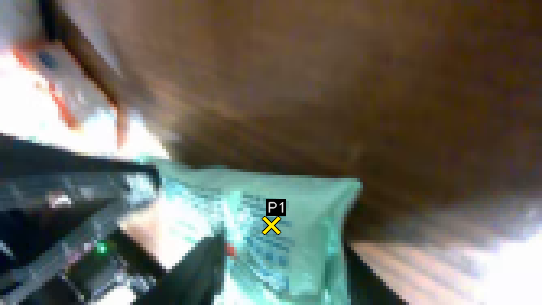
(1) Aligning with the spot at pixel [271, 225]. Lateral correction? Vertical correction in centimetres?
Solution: 0.1 right, then 1.7 up
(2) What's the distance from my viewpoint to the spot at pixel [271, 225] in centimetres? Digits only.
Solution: 8.3
